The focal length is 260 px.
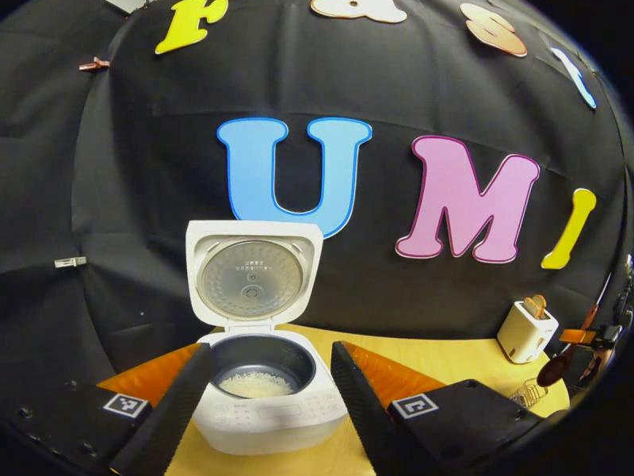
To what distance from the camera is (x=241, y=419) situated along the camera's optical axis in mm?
225

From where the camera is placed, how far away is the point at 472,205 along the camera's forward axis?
0.49 m

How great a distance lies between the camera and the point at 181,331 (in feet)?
2.50

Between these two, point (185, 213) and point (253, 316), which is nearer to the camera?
point (253, 316)

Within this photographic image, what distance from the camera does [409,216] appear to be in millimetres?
532

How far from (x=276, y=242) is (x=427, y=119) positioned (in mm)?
418

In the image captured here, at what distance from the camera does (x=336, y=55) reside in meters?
0.41

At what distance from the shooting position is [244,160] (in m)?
0.52

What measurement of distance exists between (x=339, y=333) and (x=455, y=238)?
0.47m

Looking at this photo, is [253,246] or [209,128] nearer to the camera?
[253,246]

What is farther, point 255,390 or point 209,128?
point 209,128

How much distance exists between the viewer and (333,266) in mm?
610

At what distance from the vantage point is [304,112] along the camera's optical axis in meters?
0.47

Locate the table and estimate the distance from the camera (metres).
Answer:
(441, 354), 0.654 metres

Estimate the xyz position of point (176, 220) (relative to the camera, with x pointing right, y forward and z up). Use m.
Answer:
(-0.380, 0.612, 0.052)

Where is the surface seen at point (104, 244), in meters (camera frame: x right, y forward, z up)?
(-0.631, 0.565, -0.029)

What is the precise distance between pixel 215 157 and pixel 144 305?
0.60 m

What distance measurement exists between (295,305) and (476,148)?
1.797 feet

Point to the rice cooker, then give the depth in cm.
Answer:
[274, 401], 26.6 cm
